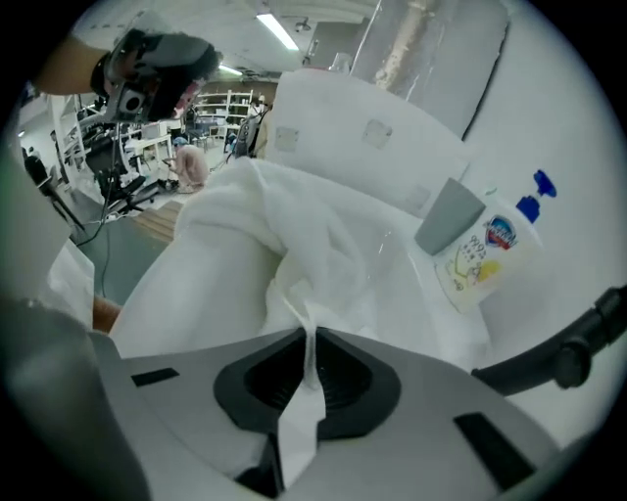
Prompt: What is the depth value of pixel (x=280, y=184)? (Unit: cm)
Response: About 13.4 centimetres.

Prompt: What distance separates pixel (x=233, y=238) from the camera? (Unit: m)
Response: The camera is 0.135 metres from pixel (x=233, y=238).

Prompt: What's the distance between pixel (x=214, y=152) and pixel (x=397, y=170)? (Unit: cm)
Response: Looks like 426.7 centimetres.

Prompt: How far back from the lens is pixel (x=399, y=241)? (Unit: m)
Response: Close to 0.233 metres.

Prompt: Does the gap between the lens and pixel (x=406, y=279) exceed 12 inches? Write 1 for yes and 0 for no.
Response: 0

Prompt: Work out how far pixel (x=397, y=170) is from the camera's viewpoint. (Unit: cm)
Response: Close to 30.5 centimetres.

